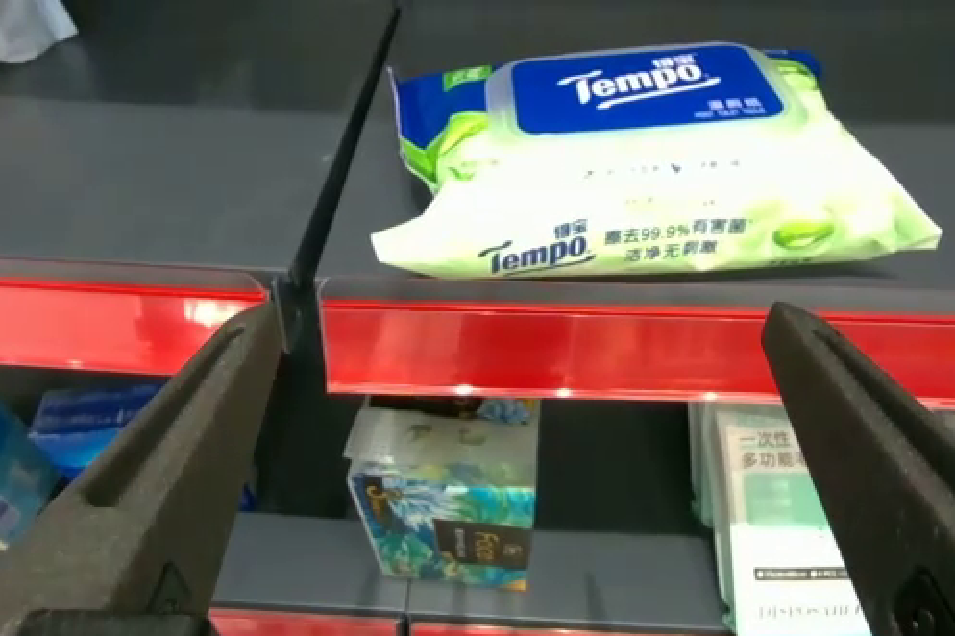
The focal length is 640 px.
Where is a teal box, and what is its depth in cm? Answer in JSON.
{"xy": [440, 467], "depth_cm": 44.7}
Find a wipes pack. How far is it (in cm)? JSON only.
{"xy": [661, 160], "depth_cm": 21.6}
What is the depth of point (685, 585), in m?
0.574
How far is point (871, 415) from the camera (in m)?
0.093
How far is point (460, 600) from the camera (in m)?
0.572
